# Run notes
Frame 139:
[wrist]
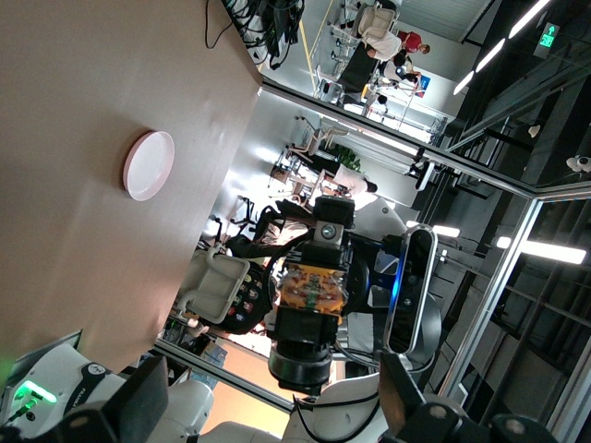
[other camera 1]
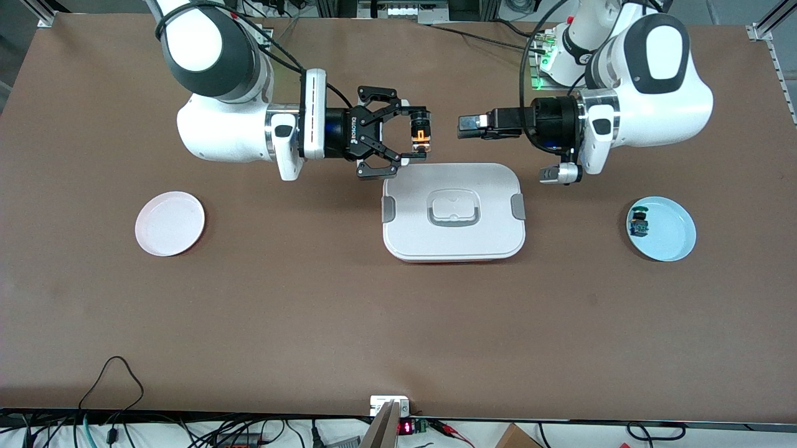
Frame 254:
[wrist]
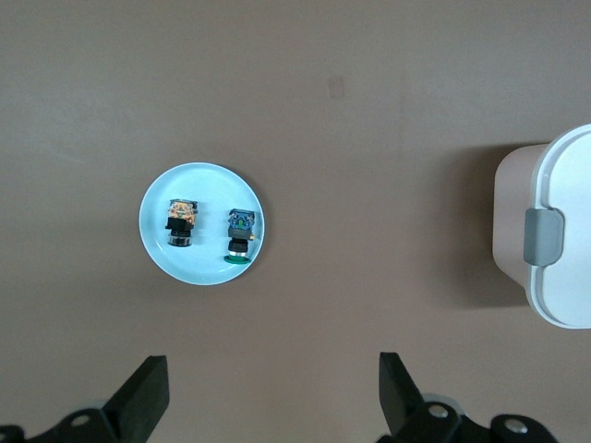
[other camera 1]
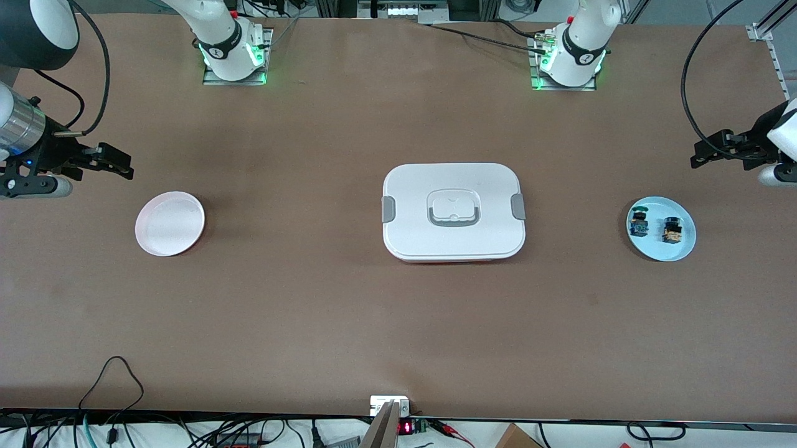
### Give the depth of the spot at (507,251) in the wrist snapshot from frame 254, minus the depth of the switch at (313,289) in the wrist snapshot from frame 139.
0.157m

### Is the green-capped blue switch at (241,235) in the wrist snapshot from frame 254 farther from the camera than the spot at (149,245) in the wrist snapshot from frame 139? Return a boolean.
false

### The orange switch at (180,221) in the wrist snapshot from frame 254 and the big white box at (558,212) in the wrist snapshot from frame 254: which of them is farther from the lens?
the orange switch

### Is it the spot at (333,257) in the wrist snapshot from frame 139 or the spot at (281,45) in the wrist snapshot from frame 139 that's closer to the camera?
the spot at (333,257) in the wrist snapshot from frame 139

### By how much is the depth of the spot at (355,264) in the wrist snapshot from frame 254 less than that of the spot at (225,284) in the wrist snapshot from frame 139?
1.730m

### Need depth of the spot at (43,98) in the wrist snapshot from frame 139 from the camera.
approx. 0.550m

